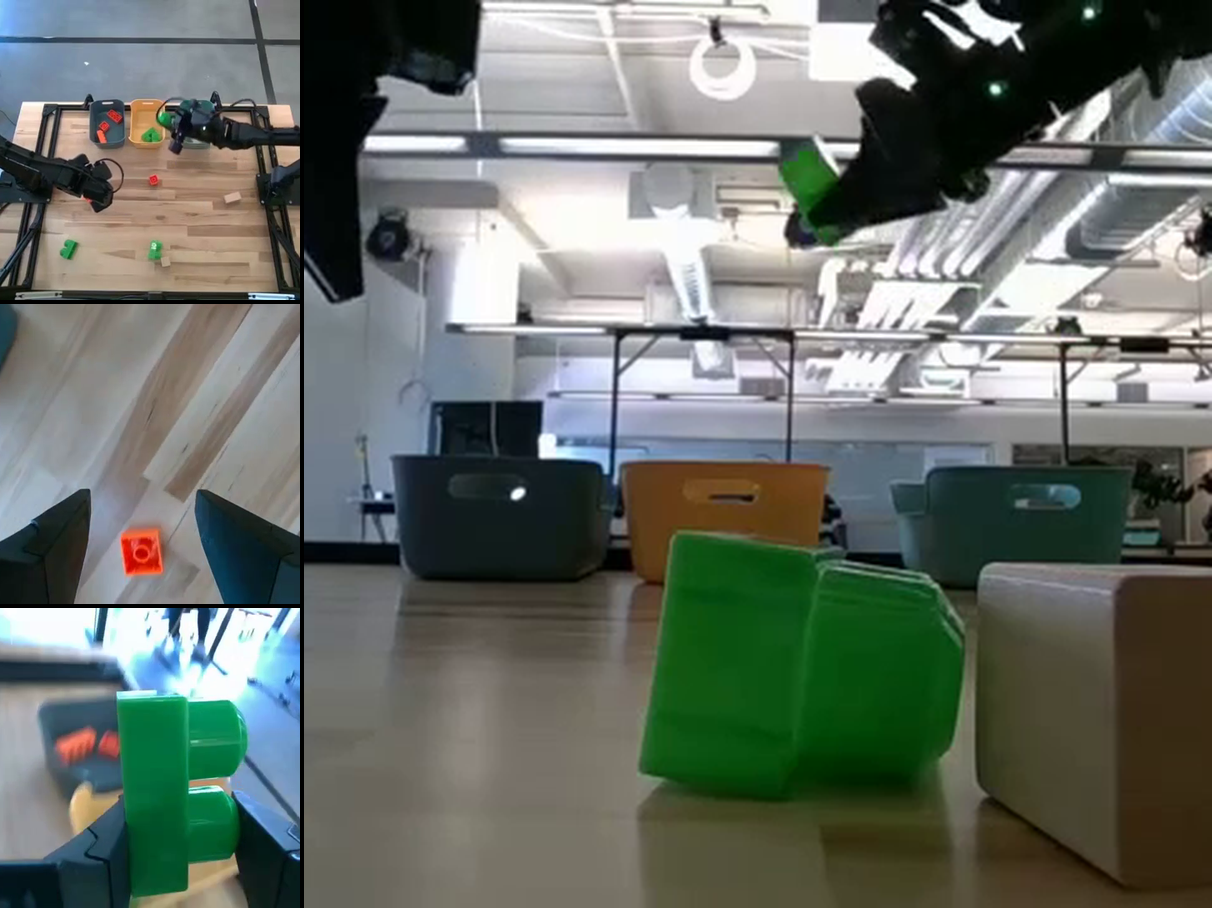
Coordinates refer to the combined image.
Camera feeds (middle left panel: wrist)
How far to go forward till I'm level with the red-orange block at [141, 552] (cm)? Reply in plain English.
The red-orange block at [141, 552] lies ahead of the gripper tips, along the gripper axis, by 8.7cm.
